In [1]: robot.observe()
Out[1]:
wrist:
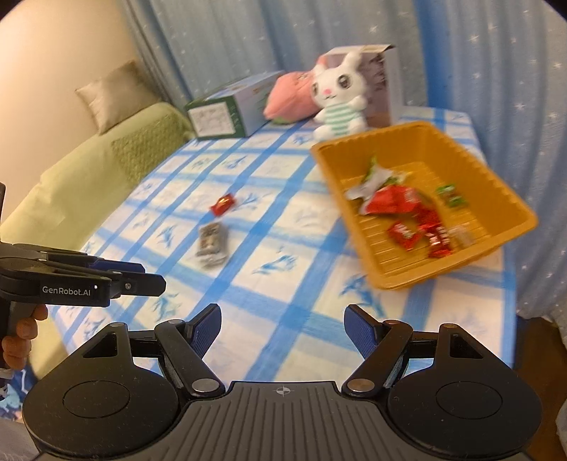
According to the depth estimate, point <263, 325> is 287 millimeters from the camera.
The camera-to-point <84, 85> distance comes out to 1112 millimeters.
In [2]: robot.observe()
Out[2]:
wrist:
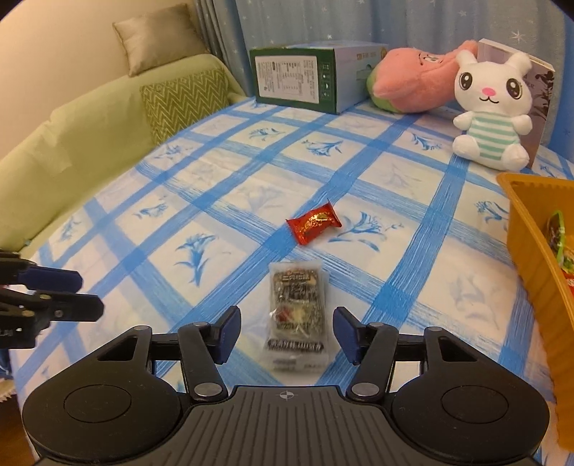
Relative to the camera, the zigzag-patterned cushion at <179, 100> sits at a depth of 984 millimeters.
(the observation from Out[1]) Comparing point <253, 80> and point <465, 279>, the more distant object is point <253, 80>.
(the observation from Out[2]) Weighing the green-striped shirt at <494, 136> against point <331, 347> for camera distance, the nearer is point <331, 347>.
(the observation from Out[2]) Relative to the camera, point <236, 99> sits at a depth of 1166 millimeters.
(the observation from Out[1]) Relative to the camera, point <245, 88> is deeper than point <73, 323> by 240 millimeters.
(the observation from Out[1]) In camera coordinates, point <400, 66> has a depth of 540 millimeters.
